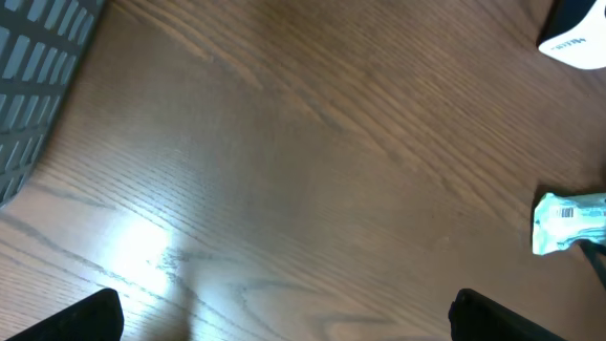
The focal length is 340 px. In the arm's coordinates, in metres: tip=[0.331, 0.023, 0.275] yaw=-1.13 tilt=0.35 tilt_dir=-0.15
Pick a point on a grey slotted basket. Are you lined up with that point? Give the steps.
Grey slotted basket: pixel (16, 40)
Going straight down, the gripper lands at: (230, 176)
Error right in the image: about -0.126 m
Error up in the image: about 0.099 m
Image right, in the arm's axes = (cos(yaw), sin(yaw)) = (cos(-1.13), sin(-1.13)) = (0.427, -0.904)
Image up, in the arm's axes = (-sin(yaw), cos(yaw)) = (0.904, 0.427)
Move = error right * image right + error up * image up = -0.126 * (0.427, -0.904) + 0.099 * (0.904, 0.427) = (0.036, 0.156) m
New position = tip + move = (0.331, 0.023) + (0.036, 0.156) = (0.367, 0.179) m
Length of the move = sqrt(0.036^2 + 0.156^2) = 0.160 m
Lined up (within 0.02 m)? 0.160 >= 0.02, so no
